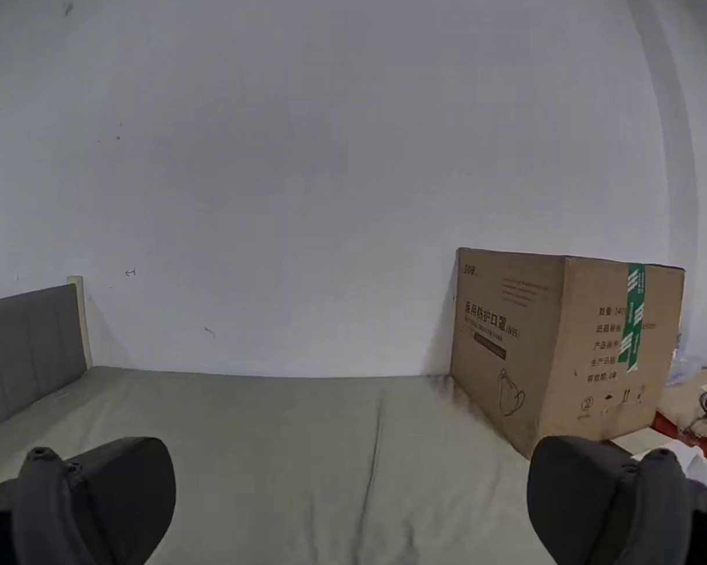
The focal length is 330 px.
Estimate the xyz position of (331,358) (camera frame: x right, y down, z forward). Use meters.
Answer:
(-0.082, 0.279, 1.190)

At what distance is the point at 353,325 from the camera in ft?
3.889

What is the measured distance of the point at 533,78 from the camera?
110.4 centimetres

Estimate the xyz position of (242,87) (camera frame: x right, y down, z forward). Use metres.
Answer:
(-0.401, -0.718, 1.032)

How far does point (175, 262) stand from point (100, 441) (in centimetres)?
67.9

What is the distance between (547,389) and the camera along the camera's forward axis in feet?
2.082

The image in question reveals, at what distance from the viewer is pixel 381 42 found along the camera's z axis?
105.0cm

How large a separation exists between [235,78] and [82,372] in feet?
4.214

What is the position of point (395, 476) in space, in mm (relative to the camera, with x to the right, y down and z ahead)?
(91, 411, 619)

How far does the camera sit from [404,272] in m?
1.180

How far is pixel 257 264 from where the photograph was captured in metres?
1.125

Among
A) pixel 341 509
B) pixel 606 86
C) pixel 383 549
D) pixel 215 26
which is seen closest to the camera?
pixel 383 549

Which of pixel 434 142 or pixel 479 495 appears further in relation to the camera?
pixel 434 142

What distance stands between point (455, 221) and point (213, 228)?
2.867 feet

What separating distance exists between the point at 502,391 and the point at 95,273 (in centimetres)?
149.3

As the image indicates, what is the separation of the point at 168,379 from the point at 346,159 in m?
1.017

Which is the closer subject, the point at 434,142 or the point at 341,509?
the point at 341,509

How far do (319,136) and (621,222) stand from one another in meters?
1.435

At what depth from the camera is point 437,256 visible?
46.62 inches

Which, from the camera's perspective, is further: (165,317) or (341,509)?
(165,317)

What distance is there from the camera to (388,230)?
1.155 m

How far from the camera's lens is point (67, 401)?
0.743 meters

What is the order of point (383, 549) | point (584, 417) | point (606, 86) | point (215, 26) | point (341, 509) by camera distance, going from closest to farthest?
point (383, 549)
point (341, 509)
point (584, 417)
point (215, 26)
point (606, 86)
